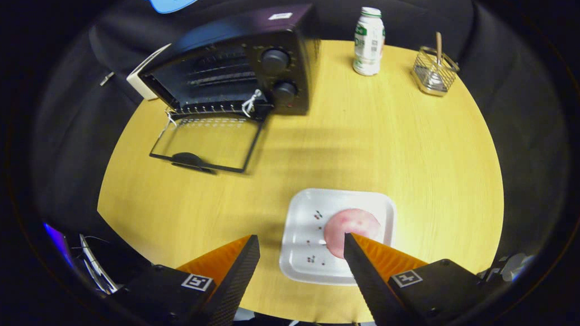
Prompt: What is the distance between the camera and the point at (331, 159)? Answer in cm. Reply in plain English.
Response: 28.8 cm or so.

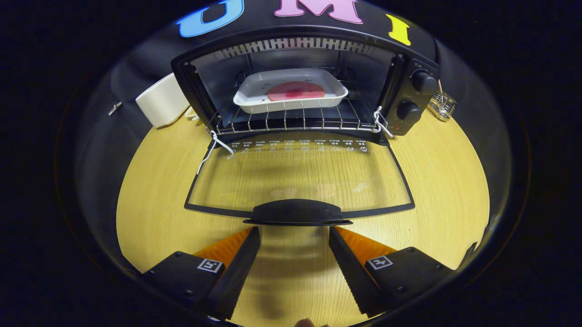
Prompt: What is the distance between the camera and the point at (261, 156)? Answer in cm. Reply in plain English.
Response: 21.8 cm or so.

